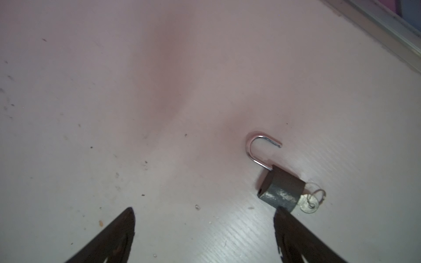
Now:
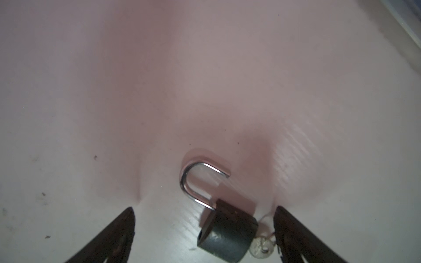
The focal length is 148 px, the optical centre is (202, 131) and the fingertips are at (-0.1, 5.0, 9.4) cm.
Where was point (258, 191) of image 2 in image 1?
[303, 159]
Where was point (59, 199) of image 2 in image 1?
[156, 165]
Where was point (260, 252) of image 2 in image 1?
[307, 208]
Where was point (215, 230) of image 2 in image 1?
[273, 183]
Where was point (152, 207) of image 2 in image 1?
[222, 171]
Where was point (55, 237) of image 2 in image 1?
[148, 196]
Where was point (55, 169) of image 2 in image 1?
[157, 143]
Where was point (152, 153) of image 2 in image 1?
[226, 131]
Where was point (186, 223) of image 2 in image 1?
[246, 185]
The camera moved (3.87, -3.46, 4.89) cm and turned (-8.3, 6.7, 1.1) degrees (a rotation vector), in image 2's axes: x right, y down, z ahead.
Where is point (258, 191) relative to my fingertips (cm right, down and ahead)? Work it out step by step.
In image 1: (303, 159)
Lens distortion: small
Without the rotation = (303, 159) rotated by (8.3, -6.7, -1.1) degrees = (278, 134)
Disparity in y = 134 - 191 = -57 px
Pixels from centre = 134 - 131 = 3 px
Depth = (focal length · move down - pixels from centre · move ahead) / disparity = (148 · (-3.46) - 3 · 4.89) / (-57) = (-512.08 - 14.67) / (-57) = -526.75 / (-57) = 9.2 cm
Right of the camera ≈ 3.6 cm
Down from the camera ≈ 3.5 cm
From the fingertips = (right, down, depth) - fingertips = (3.6, 3.5, 9.2) - (-0.1, 5.0, 9.4) = (3.7, -1.5, -0.2) cm
If I closed now, would that point be between the fingertips? maybe
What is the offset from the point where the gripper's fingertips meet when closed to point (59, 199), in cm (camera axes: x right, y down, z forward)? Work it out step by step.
In image 1: (156, 165)
Lens distortion: small
Without the rotation = (156, 165) rotated by (8.3, -6.7, -1.1) degrees = (138, 145)
Disparity in x = 138 - 59 = 79 px
Pixels from centre = 138 - 202 = -64 px
Depth = (focal length · move right - pixels from centre · move ahead) / disparity = (148 · 3.87 - (-64) · 4.89) / 79 = (572.76 - (-312.96)) / 79 = 885.72 / 79 = 11.2 cm
Right of the camera ≈ -10.8 cm
Down from the camera ≈ 4.9 cm
From the fingertips = (right, down, depth) - fingertips = (-10.8, 4.9, 11.2) - (-0.1, 5.0, 9.4) = (-10.7, -0.1, 1.8) cm
If I closed now, would that point be between the fingertips? no
